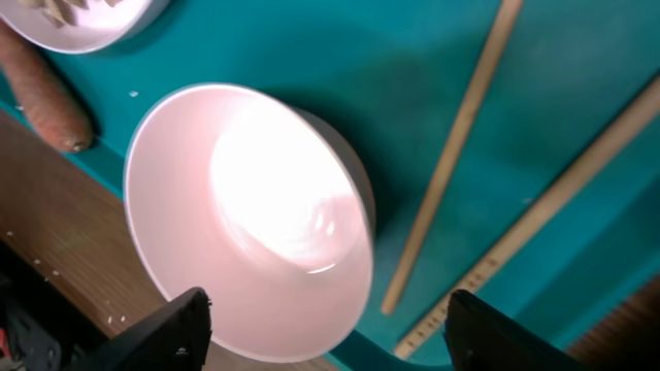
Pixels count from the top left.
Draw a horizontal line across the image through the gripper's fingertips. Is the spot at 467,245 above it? yes
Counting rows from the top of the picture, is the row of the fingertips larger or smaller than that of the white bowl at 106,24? larger
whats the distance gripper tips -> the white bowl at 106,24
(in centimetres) 19.9
